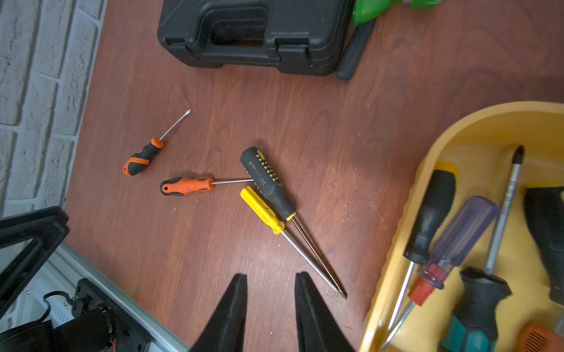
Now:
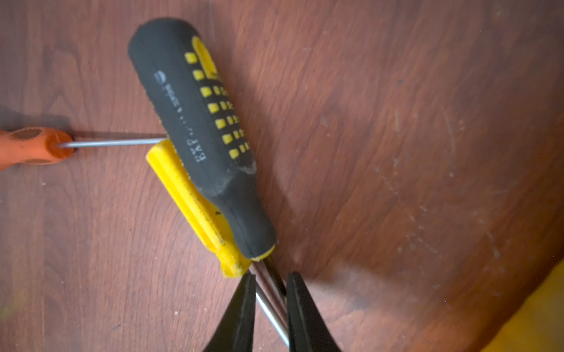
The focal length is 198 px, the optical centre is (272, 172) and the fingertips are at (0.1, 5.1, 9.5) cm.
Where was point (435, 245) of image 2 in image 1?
[357, 217]
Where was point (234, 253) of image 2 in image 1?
[276, 222]
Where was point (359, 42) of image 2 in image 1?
[317, 144]
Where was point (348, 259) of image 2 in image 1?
[323, 227]
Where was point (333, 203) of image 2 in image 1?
[315, 201]
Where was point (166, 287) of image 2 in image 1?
[244, 247]
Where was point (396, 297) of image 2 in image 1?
[346, 244]
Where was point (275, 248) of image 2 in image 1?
[295, 214]
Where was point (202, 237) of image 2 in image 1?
[262, 218]
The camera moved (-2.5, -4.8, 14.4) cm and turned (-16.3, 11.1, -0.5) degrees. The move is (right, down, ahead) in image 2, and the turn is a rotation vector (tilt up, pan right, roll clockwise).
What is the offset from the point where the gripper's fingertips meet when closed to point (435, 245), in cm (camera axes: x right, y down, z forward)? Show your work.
In image 1: (357, 217)
Lens distortion: small
With the camera's turn undone = (357, 217) rotated by (16.3, -11.1, 0.5) degrees = (313, 159)
Shift in x = 313 - 435 = -122 px
Pixels from centre = 313 - 272 = 41 px
Depth = (focal length × move right - pixels from centre × move ahead) / shift = (198 × (-2.5) - 41 × 14.4) / (-122) = (-495 - 590.4) / (-122) = -1085.4 / (-122) = 8.9 cm
Right of the camera ≈ 7.3 cm
Down from the camera ≈ 3.1 cm
From the fingertips = (right, down, depth) - fingertips = (7.3, 3.1, 8.9) - (0.1, 5.1, 9.5) = (7.2, -2.0, -0.6) cm
Is that point where the fingertips would close? no
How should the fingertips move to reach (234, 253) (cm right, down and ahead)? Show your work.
In image 1: (276, 222)
Lens distortion: small
With the camera's turn undone = (276, 222) rotated by (16.3, -11.1, 0.5) degrees = (237, 165)
Shift in y = 165 - 253 = -88 px
Pixels from centre = 165 - 172 = -7 px
Depth = (focal length × move down - pixels from centre × move ahead) / shift = (198 × (-4.8) - (-7) × 14.4) / (-88) = (-950.4 - (-100.8)) / (-88) = -849.6 / (-88) = 9.7 cm
Right of the camera ≈ -1.8 cm
Down from the camera ≈ 3.7 cm
From the fingertips = (right, down, depth) - fingertips = (-1.8, 3.7, 9.7) - (0.1, 5.1, 9.5) = (-1.9, -1.4, 0.2) cm
Is that point where the fingertips would close? maybe
